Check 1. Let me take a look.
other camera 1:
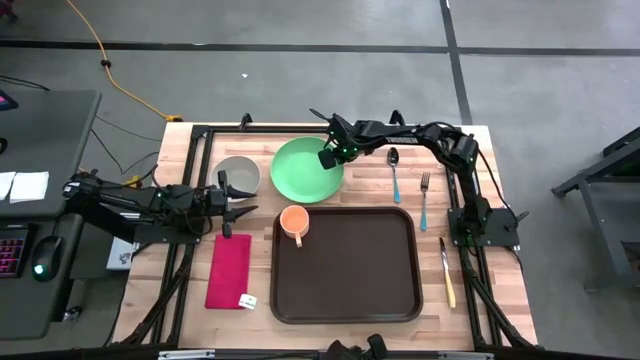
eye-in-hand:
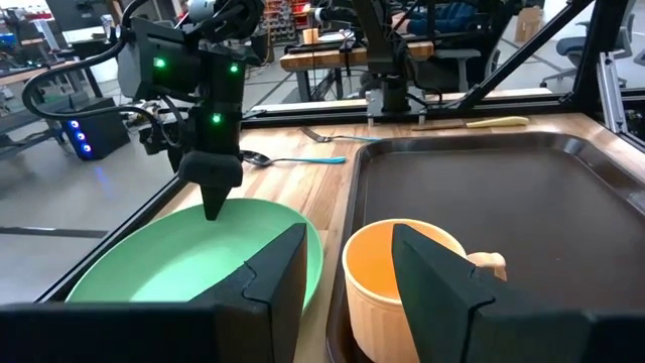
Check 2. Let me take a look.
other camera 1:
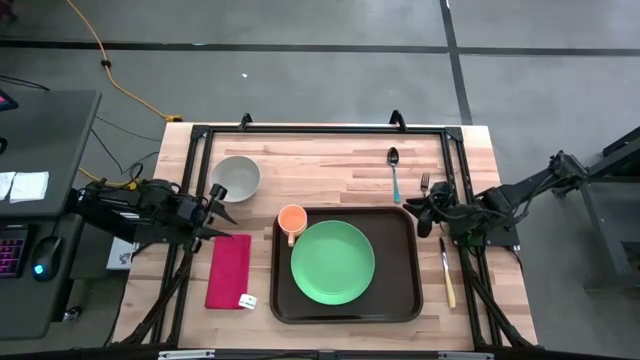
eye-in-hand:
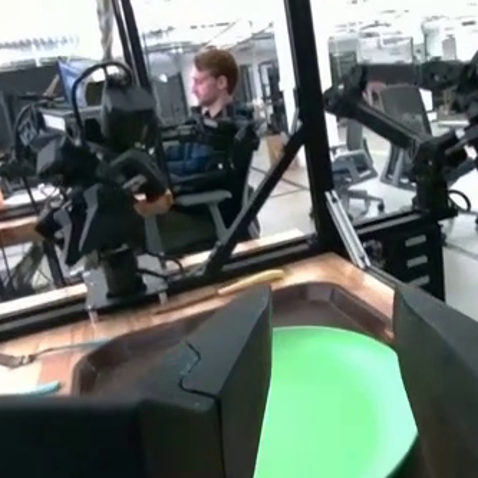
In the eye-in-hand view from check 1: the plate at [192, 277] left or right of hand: left
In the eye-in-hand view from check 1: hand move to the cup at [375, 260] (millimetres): right: 31, down: 95, forward: 135
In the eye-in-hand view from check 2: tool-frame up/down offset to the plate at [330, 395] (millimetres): down: 251
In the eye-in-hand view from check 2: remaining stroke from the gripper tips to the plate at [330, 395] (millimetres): 273
